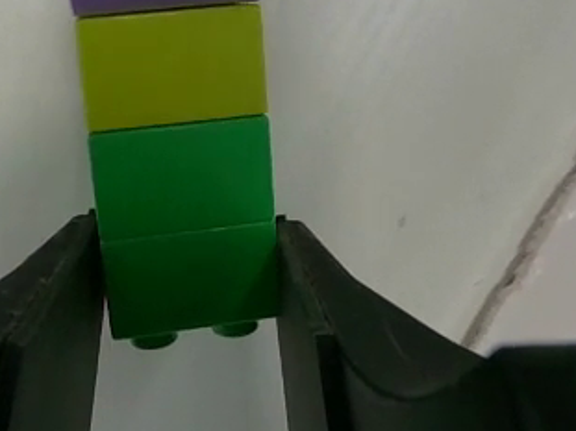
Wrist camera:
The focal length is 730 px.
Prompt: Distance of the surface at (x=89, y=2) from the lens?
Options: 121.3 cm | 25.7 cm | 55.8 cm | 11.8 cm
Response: 11.8 cm

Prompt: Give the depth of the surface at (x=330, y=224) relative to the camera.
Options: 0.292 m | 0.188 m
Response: 0.188 m

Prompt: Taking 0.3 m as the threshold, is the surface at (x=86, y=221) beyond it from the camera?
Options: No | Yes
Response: No

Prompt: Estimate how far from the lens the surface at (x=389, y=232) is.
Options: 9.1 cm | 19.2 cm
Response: 19.2 cm

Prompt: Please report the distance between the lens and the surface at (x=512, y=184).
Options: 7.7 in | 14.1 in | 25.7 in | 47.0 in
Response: 7.7 in

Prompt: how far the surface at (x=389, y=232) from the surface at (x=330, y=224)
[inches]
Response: 0.6 in

